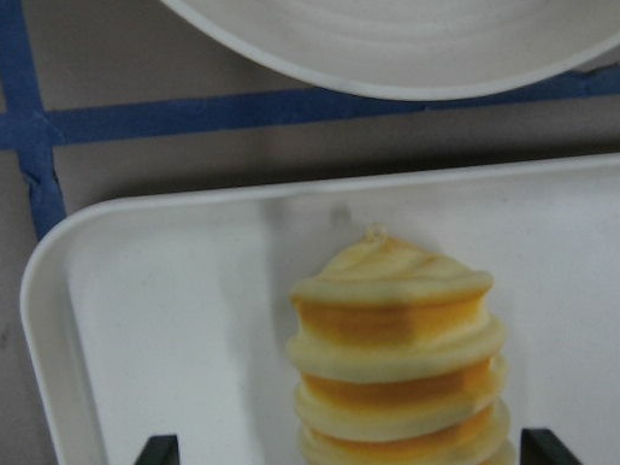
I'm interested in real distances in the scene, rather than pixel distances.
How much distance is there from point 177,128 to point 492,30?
0.304ft

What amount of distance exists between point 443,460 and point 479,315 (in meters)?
0.041

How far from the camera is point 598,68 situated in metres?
0.171

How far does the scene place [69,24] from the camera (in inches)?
6.06

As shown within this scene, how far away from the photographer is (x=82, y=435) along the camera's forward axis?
0.604 ft

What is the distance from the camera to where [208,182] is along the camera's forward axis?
0.170 meters

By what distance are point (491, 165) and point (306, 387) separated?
0.089 m

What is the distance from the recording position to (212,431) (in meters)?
0.193

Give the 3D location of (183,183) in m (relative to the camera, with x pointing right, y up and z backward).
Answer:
(-0.038, 0.015, -0.169)

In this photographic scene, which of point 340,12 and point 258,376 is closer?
point 340,12

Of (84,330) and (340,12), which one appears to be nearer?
(340,12)

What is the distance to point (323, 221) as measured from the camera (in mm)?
175

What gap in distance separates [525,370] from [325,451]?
0.267ft

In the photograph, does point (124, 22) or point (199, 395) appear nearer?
point (124, 22)

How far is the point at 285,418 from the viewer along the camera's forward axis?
19.4cm

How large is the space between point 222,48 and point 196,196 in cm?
4.3

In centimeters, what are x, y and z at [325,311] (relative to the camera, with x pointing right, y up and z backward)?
(0.4, -2.1, -15.1)

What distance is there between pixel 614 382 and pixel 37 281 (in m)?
0.198

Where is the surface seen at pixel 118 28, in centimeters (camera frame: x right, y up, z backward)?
(-5.3, 5.6, -15.5)

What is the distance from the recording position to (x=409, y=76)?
0.472 feet

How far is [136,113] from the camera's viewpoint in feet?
0.532
